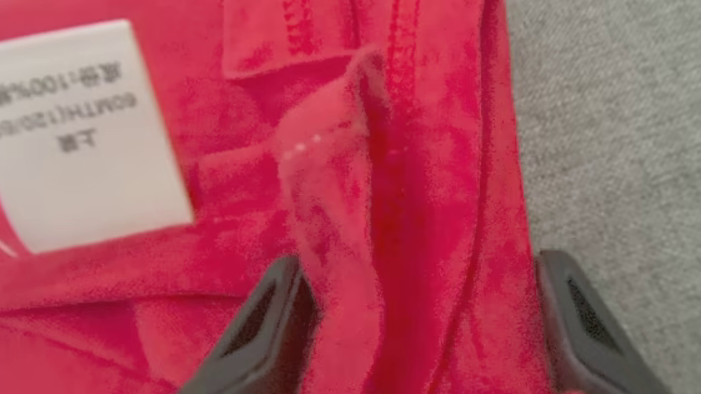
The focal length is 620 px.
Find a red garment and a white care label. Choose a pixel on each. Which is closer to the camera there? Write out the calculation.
Red garment: pixel (8, 362), depth ≈ 11.8 cm
White care label: pixel (51, 86), depth ≈ 9.1 cm
Compare the depths: 9.1 < 11.8
Closer: white care label
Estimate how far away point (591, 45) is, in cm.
11.6
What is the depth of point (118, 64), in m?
0.092
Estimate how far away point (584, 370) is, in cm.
8.2
